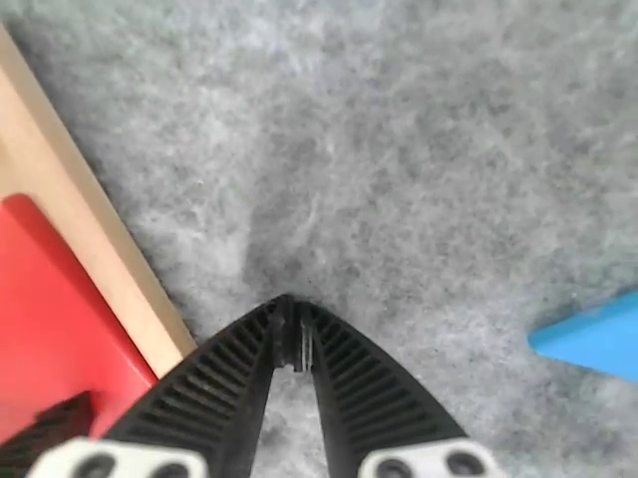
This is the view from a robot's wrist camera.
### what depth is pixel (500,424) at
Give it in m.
0.127 m

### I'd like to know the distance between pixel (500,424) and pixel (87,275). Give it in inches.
4.6 in

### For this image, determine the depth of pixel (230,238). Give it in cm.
11.1 cm

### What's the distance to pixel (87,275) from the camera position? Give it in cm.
11.1 cm

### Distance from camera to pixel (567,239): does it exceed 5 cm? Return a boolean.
true

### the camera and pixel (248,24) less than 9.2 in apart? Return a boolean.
true

